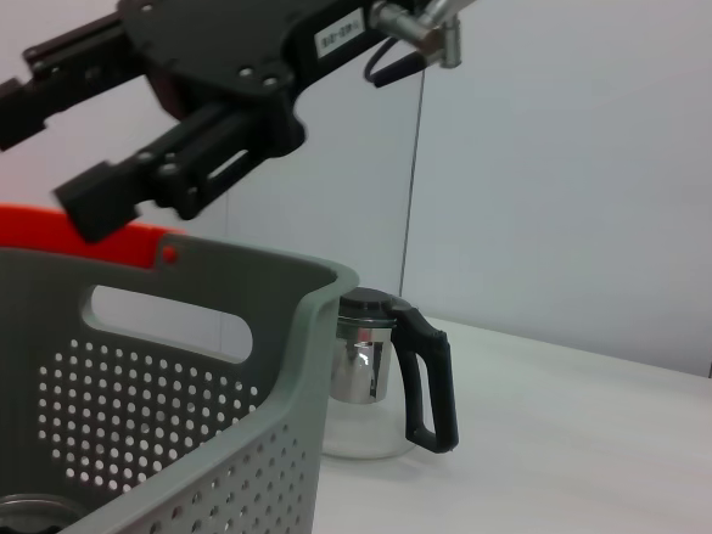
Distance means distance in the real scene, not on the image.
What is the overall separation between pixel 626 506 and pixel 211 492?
0.40 meters

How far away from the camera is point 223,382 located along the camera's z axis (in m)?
0.40

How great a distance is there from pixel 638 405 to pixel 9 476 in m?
0.58

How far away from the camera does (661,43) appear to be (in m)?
0.83

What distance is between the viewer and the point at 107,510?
0.647ft

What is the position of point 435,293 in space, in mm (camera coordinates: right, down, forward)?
(107, 36, 1004)

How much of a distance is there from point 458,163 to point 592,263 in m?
0.21

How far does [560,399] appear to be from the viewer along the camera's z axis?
0.75 metres

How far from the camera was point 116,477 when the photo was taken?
1.420 ft

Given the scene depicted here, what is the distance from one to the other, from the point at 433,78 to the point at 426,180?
12.9 cm

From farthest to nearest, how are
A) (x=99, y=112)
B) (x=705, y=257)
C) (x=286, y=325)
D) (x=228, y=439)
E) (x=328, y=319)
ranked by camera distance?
1. (x=705, y=257)
2. (x=99, y=112)
3. (x=286, y=325)
4. (x=328, y=319)
5. (x=228, y=439)

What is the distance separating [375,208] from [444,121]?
15.1 cm

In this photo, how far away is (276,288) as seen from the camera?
371 millimetres

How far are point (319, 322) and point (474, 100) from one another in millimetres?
699

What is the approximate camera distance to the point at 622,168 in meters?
0.88

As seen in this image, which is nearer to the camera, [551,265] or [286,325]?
[286,325]

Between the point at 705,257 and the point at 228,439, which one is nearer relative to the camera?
the point at 228,439

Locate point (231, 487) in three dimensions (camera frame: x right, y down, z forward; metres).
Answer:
(-0.043, 0.077, 0.257)

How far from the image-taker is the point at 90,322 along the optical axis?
0.43 metres

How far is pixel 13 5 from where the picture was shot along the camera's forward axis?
0.44 metres

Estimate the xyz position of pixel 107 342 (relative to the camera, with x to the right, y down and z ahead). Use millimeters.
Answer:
(-142, 43, 424)

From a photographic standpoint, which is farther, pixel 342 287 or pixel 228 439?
pixel 342 287

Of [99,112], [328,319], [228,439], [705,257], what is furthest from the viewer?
[705,257]
